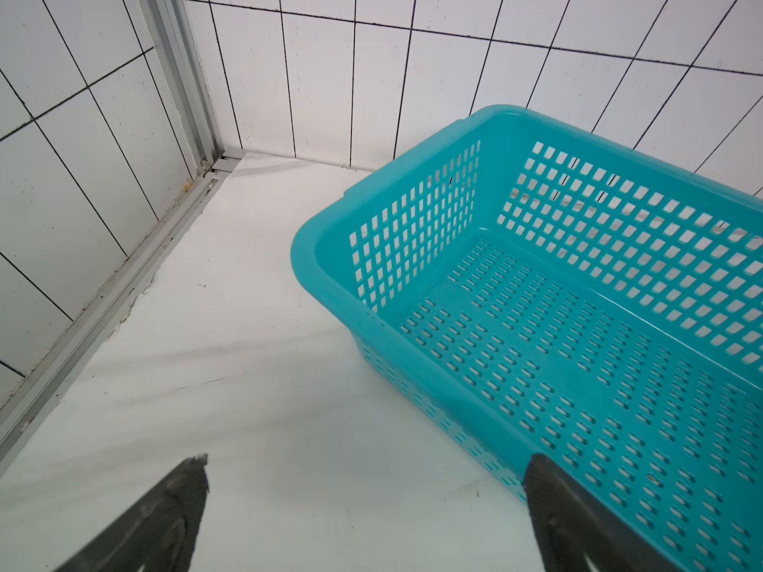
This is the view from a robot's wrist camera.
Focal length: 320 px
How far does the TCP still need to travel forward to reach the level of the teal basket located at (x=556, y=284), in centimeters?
21
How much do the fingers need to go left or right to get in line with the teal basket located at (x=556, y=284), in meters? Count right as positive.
+0.19
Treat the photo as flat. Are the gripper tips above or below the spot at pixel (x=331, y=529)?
above
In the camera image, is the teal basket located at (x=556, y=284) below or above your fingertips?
above
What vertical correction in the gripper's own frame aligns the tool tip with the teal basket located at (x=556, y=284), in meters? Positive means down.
+0.05
